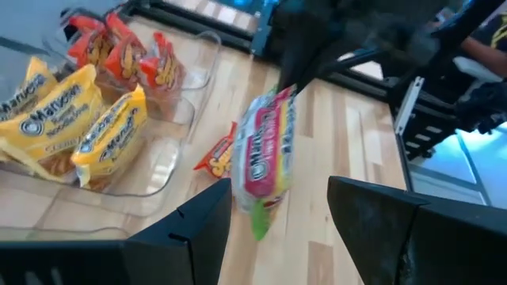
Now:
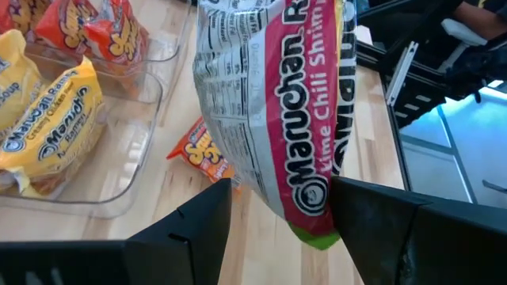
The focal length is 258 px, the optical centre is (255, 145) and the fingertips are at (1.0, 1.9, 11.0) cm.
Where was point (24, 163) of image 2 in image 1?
[90, 162]
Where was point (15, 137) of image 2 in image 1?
[87, 142]
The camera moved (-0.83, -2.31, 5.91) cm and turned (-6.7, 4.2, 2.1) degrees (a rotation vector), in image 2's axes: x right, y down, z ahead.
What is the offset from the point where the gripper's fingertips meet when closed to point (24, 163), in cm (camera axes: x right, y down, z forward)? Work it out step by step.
In image 1: (90, 162)
Lens distortion: small
With the camera's turn undone = (90, 162) rotated by (6.7, -4.2, -2.1) degrees = (63, 139)
Parallax in x = 63 - 24 = 39 px
Pixels from centre = 63 - 255 = -192 px
Depth = (focal length * move right - pixels from centre * move ahead) / parallax = (258 * (-0.83) - (-192) * 5.91) / 39 = (-214.14 - (-1134.72)) / 39 = 920.58 / 39 = 23.6 cm
Right of the camera: about -21.6 cm
Down from the camera: about 1.7 cm
From the fingertips = (right, down, depth) - fingertips = (-21.6, 1.7, 23.6) - (1.0, 1.9, 11.0) = (-22.6, -0.2, 12.6) cm
Between the fingers? no
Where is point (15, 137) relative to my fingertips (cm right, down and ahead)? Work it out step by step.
In image 1: (87, 142)
Lens distortion: small
With the camera's turn undone = (87, 142) rotated by (6.7, -4.2, -2.1) degrees = (57, 118)
Parallax in x = 57 - 15 = 42 px
Pixels from centre = 57 - 255 = -198 px
Depth = (focal length * move right - pixels from centre * move ahead) / parallax = (258 * (-0.83) - (-198) * 5.91) / 42 = (-214.14 - (-1170.18)) / 42 = 956.04 / 42 = 22.8 cm
Right of the camera: about -21.6 cm
Down from the camera: about -0.7 cm
From the fingertips = (right, down, depth) - fingertips = (-21.6, -0.7, 22.8) - (1.0, 1.9, 11.0) = (-22.6, -2.6, 11.8) cm
Between the fingers? no
